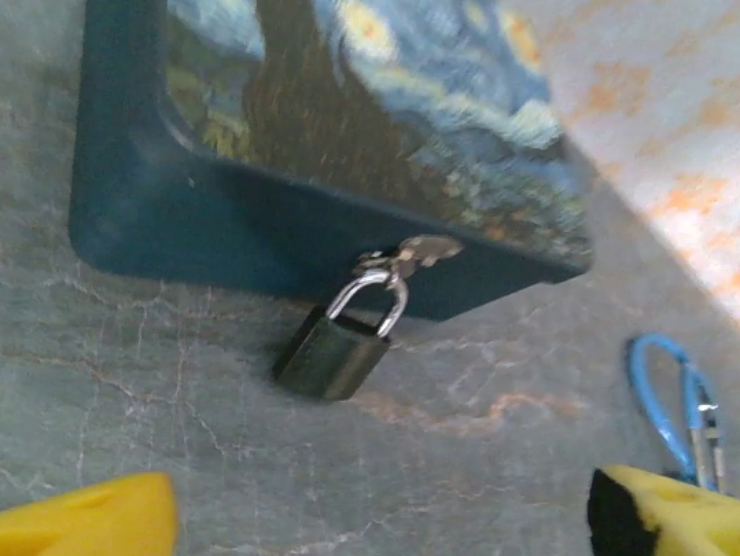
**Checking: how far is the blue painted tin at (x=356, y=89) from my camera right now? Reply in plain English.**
The distance between the camera and the blue painted tin at (x=356, y=89) comes out to 14.7 centimetres.

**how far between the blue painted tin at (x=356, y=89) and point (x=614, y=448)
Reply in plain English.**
Point (x=614, y=448) lies at a distance from the blue painted tin at (x=356, y=89) of about 27.9 centimetres.

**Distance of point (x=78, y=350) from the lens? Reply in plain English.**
From where the picture was taken, point (x=78, y=350) is about 14.9 centimetres away.

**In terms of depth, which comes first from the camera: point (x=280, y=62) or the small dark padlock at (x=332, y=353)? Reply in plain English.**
Weighing point (x=280, y=62) against the small dark padlock at (x=332, y=353) for camera distance, the nearer is point (x=280, y=62).

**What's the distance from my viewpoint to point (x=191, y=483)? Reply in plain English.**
The range from the camera to point (x=191, y=483) is 15.6 centimetres.

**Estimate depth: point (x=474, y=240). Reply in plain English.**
The estimated depth of point (x=474, y=240) from the camera is 16.3 centimetres.

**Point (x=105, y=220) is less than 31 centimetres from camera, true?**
yes

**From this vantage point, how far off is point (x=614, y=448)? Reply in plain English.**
The distance from the camera to point (x=614, y=448) is 32.2 centimetres.

